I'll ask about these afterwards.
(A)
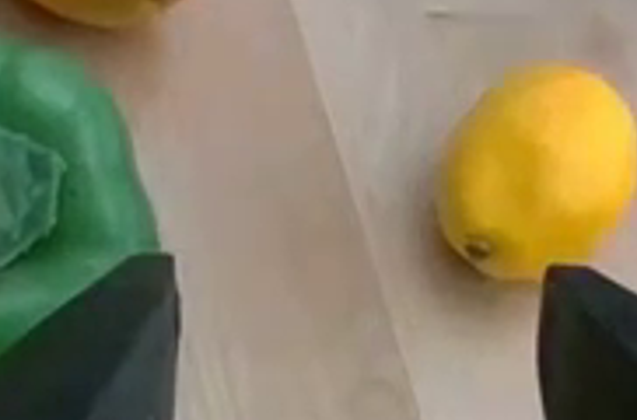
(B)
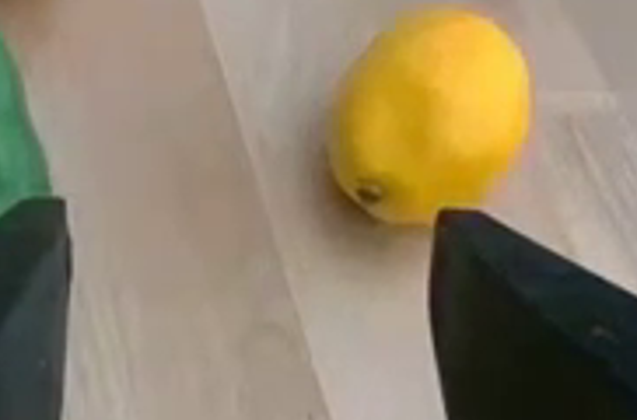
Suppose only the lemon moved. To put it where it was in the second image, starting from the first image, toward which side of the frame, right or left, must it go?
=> Left
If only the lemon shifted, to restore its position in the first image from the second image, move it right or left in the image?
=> Right
